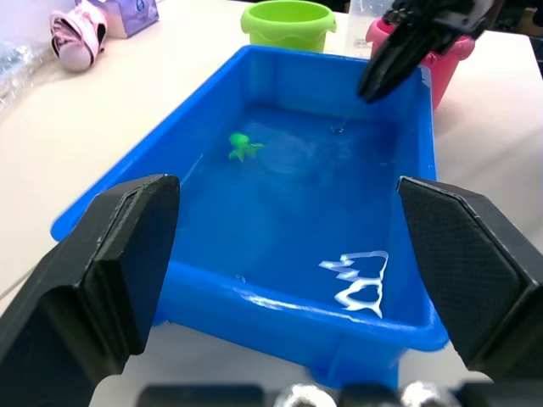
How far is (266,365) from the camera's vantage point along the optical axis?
17.7 cm

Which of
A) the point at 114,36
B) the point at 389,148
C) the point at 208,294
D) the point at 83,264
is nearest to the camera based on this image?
the point at 83,264

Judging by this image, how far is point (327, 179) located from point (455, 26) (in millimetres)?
139

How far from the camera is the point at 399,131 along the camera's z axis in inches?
12.25

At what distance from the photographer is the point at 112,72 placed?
481mm

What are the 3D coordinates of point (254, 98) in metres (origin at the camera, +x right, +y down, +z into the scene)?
(-0.017, -0.110, 0.357)

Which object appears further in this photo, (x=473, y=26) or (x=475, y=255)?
(x=473, y=26)

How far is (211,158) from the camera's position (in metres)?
0.30

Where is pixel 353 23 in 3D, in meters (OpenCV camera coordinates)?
(0.115, -0.244, 0.451)

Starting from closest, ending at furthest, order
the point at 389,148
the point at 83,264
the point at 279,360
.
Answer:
1. the point at 83,264
2. the point at 279,360
3. the point at 389,148

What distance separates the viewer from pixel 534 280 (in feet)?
0.17

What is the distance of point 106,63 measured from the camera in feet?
1.66

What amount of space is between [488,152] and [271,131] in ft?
0.73

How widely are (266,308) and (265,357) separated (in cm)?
6.6

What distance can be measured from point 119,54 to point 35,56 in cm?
11.6

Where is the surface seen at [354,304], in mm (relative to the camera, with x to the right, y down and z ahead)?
(50, 61, 193)

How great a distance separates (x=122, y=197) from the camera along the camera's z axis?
0.07 m

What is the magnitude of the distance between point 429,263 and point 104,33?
605mm

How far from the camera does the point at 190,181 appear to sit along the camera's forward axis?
27.8 cm

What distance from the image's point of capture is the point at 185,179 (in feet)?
0.90

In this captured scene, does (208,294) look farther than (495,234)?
Yes

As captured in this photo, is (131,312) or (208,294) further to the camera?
(208,294)

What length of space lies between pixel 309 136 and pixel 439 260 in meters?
0.26
